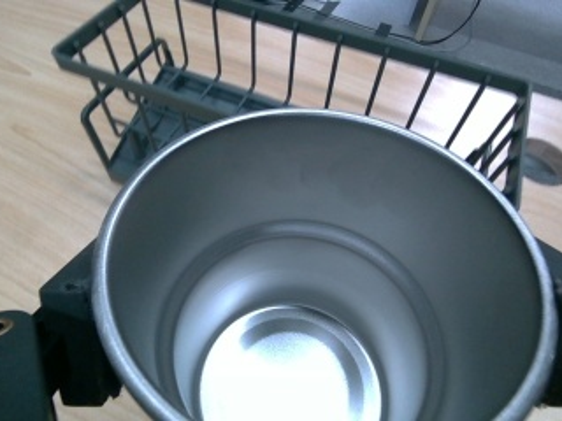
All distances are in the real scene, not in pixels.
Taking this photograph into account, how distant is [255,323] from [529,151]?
0.318 m

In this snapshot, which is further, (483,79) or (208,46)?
(208,46)

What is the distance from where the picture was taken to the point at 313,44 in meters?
0.373

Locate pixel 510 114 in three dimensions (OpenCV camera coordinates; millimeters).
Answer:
(118, -49, 197)

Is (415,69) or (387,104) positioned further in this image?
(415,69)

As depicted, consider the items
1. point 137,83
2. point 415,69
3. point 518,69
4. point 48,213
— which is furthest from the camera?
point 518,69

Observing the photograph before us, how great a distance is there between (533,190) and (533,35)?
1.585m

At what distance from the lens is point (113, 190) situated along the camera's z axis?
271 mm

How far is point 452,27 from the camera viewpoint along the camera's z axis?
1.510 metres

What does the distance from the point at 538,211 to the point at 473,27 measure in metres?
1.544

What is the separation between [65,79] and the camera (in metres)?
0.334

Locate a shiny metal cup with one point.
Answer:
(325,283)

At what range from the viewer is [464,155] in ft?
0.996

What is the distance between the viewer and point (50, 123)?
0.305 metres

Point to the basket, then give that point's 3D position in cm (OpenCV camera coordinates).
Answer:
(194, 79), at (-6.2, -9.4, 27.2)

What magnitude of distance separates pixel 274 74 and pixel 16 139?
8.64 inches

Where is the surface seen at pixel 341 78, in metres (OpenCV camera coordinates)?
(0.055, -0.120, 0.347)

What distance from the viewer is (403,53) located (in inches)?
8.35

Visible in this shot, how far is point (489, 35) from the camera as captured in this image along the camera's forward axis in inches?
58.35
